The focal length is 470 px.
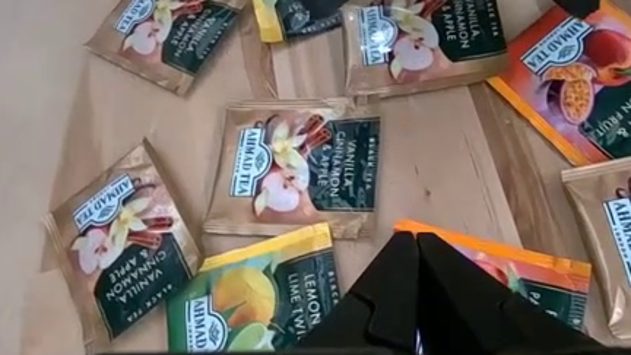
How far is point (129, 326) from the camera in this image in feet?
0.697

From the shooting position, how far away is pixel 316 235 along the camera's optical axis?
19.9 centimetres

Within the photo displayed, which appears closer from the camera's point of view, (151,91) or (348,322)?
(348,322)

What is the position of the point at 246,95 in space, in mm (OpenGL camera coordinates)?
(-33, 41, -239)

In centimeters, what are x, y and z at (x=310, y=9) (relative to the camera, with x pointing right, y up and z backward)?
(-0.1, 5.2, -14.6)

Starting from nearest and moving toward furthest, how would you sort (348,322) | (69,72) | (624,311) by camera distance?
1. (348,322)
2. (624,311)
3. (69,72)

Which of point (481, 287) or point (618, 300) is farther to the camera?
point (618, 300)

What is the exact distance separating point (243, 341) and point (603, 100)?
0.178 m

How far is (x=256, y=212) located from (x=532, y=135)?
0.405 feet

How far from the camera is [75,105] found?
0.267 metres

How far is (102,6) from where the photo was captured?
0.288 m

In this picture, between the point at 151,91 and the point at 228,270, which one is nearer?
the point at 228,270

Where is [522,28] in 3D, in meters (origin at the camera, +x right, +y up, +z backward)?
(0.096, 0.070, -0.208)

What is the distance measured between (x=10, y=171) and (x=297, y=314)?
17.5 cm

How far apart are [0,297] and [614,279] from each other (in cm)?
26.6

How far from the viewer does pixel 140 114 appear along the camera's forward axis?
25.3 cm

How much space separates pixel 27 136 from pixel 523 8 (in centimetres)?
26.2

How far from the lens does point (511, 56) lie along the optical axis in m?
0.203

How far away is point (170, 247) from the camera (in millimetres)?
214

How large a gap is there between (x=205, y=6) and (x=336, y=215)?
0.143 m

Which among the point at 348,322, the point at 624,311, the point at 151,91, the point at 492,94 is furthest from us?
the point at 151,91

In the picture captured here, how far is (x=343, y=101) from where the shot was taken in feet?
0.727

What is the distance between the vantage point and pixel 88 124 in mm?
259
